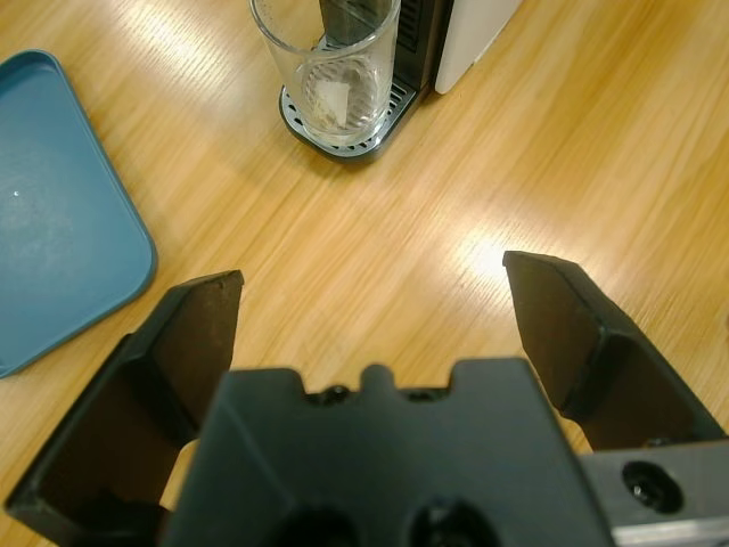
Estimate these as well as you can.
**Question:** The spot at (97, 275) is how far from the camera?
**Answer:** Its depth is about 0.252 m.

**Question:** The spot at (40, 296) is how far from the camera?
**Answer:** Its depth is about 0.251 m.

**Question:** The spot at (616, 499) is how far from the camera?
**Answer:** Its depth is about 0.045 m.

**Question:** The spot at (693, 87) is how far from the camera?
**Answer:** Its depth is about 0.268 m.

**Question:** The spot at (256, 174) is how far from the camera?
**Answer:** Its depth is about 0.263 m.

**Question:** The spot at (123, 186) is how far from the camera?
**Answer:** Its depth is about 0.257 m.

